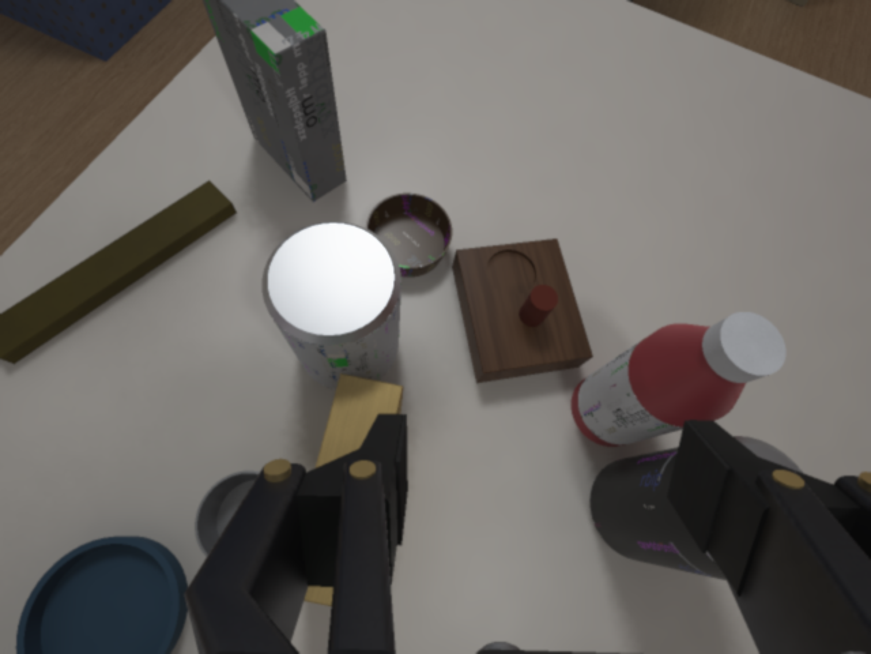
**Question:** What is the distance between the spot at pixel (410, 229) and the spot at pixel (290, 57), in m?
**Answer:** 0.153 m

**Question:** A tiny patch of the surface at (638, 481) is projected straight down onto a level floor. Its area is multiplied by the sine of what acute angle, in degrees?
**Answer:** 0°

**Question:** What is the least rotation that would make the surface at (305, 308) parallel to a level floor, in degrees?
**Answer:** 0°

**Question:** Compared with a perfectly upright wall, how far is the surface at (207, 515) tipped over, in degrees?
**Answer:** 6°

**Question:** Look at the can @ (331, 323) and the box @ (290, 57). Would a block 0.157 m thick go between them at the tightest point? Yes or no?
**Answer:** no

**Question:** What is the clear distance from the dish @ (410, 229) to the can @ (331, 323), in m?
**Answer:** 0.026 m

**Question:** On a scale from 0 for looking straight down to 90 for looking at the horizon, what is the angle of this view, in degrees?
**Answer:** 21°

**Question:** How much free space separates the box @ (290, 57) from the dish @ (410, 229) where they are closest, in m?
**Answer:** 0.046 m

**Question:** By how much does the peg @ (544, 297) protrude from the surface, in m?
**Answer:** 0.031 m

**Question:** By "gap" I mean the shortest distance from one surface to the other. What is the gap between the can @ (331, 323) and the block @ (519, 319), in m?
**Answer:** 0.052 m

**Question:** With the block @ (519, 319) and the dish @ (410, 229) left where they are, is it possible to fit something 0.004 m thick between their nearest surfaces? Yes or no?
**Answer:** yes

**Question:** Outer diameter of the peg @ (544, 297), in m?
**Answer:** 0.019 m

